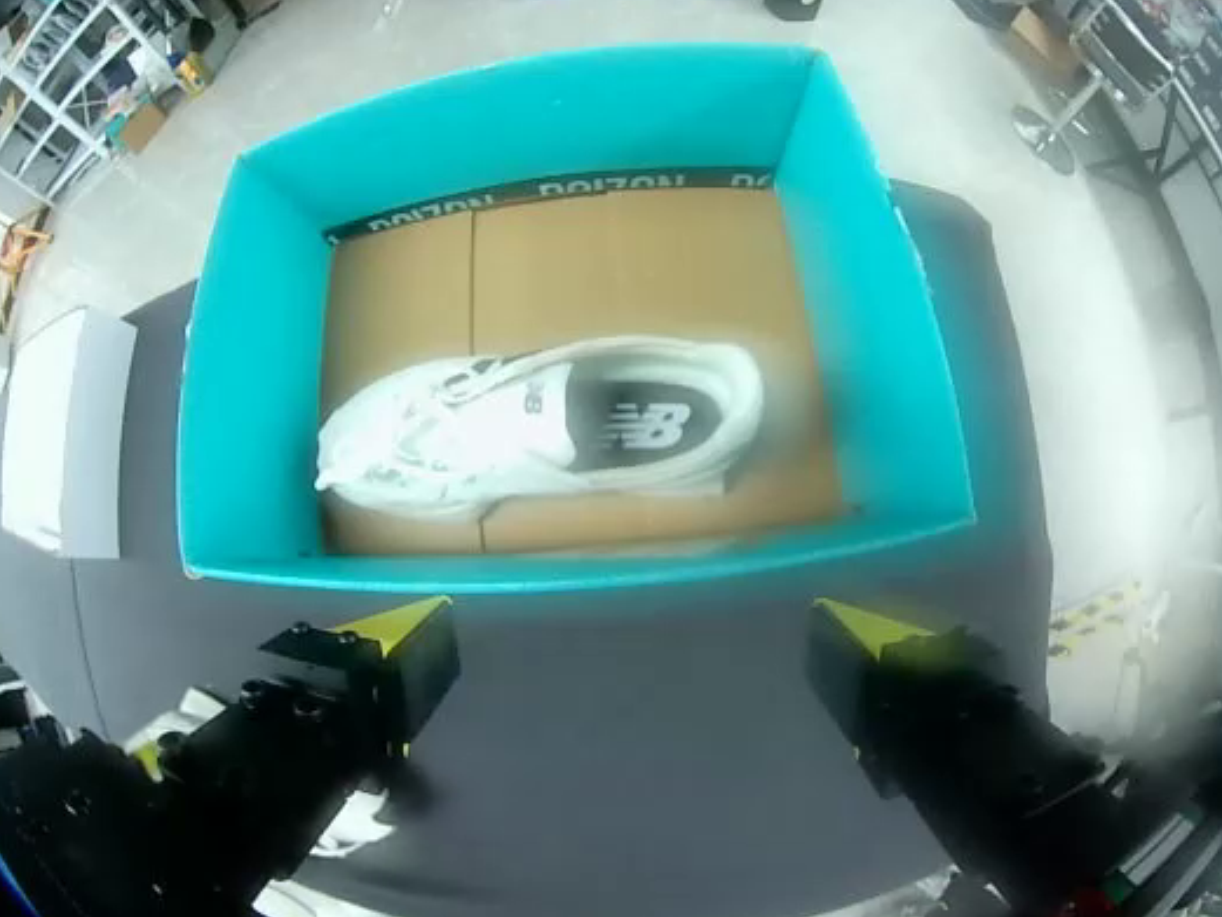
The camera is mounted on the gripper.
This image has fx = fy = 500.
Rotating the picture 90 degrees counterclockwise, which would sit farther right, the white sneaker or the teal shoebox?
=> the white sneaker
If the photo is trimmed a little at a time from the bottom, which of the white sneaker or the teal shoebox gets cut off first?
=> the white sneaker
